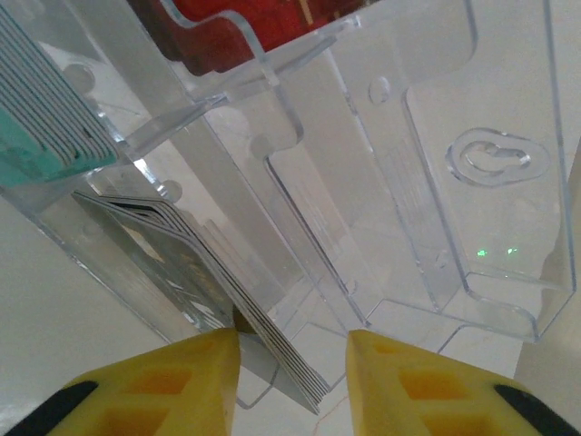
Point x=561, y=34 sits 27.3 cm from the camera.
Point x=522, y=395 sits 6.1 cm from the camera.
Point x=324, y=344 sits 18.9 cm from the camera.
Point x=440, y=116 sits 21.1 cm from the camera.
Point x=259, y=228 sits 14.8 cm from the camera.
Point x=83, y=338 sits 12.2 cm from the camera.
